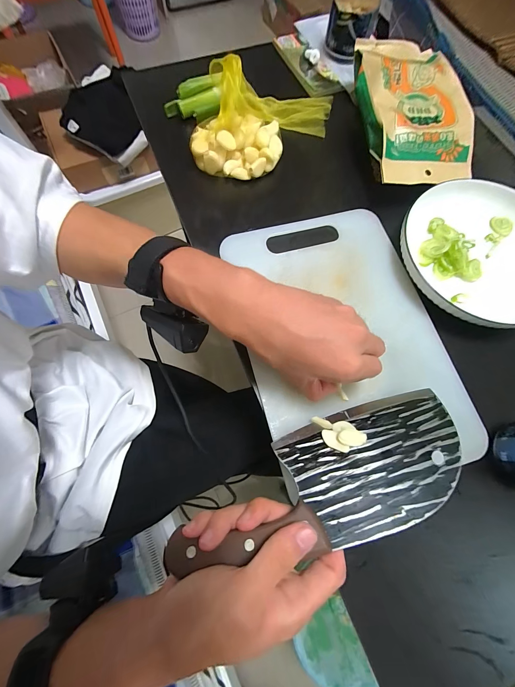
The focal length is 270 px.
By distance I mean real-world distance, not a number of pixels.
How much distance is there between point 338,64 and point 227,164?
279 mm

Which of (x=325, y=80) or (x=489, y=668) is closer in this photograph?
(x=489, y=668)

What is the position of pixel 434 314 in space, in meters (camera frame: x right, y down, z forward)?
(0.192, -0.031, 0.292)

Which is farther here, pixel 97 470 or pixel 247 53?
pixel 247 53

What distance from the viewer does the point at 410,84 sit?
0.33 meters

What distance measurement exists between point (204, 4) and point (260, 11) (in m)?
0.35

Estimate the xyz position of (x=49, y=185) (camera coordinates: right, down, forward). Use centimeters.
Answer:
(-18.5, -14.1, 24.0)

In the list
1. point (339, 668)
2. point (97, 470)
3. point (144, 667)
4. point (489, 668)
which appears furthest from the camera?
point (339, 668)

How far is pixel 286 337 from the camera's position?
195 mm

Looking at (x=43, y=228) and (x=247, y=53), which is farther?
(x=247, y=53)

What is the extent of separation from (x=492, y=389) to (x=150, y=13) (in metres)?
2.33

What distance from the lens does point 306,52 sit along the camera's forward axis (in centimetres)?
41.3

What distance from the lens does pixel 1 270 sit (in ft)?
0.76

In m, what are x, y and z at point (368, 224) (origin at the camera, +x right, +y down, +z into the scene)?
(0.136, -0.146, 0.329)

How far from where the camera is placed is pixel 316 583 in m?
0.17

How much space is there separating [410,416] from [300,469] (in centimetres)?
10.8

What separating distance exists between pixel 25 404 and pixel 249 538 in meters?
0.29

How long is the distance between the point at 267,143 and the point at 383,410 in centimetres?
34.1

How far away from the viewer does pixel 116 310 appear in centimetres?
106.5

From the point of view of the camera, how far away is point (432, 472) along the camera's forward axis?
0.20 metres

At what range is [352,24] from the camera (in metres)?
0.37

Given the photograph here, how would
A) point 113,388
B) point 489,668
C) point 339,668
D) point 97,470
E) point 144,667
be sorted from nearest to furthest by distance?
point 144,667 < point 489,668 < point 97,470 < point 113,388 < point 339,668

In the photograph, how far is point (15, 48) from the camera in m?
1.00
